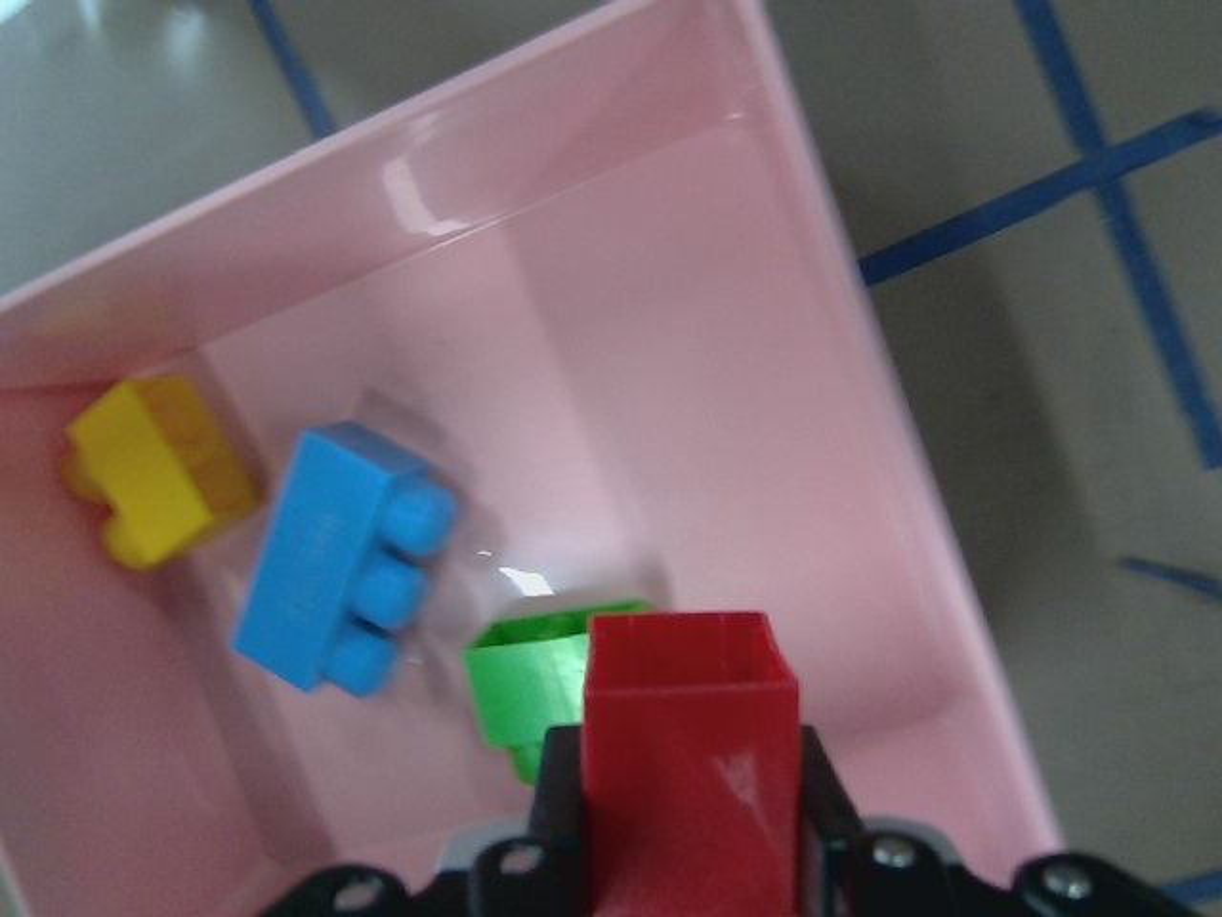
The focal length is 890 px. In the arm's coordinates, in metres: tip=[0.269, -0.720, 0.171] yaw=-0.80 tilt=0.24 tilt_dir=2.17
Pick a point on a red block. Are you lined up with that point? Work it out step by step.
Red block: pixel (690, 734)
Spot straight below the gripper: (680, 778)
Gap right in the picture ≈ 0.007 m
Gap up in the picture ≈ 0.021 m
Picture right, in the arm's axes = (cos(yaw), sin(yaw)) = (cos(-0.80), sin(-0.80)) = (0.697, -0.717)
Picture up, in the arm's axes = (-sin(yaw), cos(yaw)) = (0.717, 0.697)
Move = gap right × picture right + gap up × picture up = 0.007 × (0.697, -0.717) + 0.021 × (0.717, 0.697) = (0.020, 0.010) m
New position = tip + move = (0.269, -0.720) + (0.020, 0.010) = (0.289, -0.710) m
Length of the move = √(0.020² + 0.010²) = 0.022 m
Lined up (within 0.02 m)? 0.022 ≥ 0.02, so no
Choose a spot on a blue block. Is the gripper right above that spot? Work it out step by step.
Blue block: pixel (337, 581)
Spot straight below the gripper: (680, 778)
Gap right in the picture ≈ -0.149 m
Gap up in the picture ≈ 0.003 m
Picture right, in the arm's axes = (cos(yaw), sin(yaw)) = (cos(-0.80), sin(-0.80)) = (0.697, -0.717)
Picture up, in the arm's axes = (-sin(yaw), cos(yaw)) = (0.717, 0.697)
Move = gap right × picture right + gap up × picture up = -0.149 × (0.697, -0.717) + 0.003 × (0.717, 0.697) = (-0.102, 0.109) m
New position = tip + move = (0.269, -0.720) + (-0.102, 0.109) = (0.167, -0.611) m
Length of the move = √((-0.102)² + 0.109²) = 0.149 m
Lined up (within 0.02 m)? 0.149 ≥ 0.02, so no
